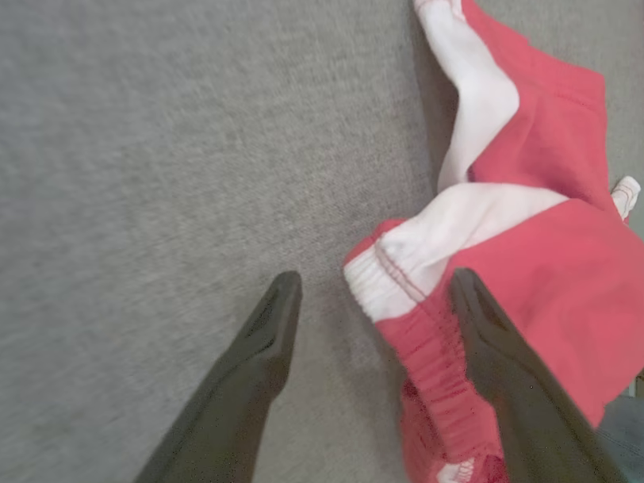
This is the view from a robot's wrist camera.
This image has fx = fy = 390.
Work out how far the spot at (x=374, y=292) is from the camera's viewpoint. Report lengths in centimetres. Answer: About 10.5 centimetres from the camera.
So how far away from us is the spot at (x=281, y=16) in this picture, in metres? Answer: About 0.112 metres.
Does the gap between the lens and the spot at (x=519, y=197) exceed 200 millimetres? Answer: no
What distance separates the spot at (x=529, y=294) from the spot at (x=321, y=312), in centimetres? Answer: Around 6.7 centimetres, point to point.
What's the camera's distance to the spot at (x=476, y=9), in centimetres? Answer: Its depth is about 14.2 centimetres.
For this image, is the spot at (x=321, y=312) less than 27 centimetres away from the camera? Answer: yes
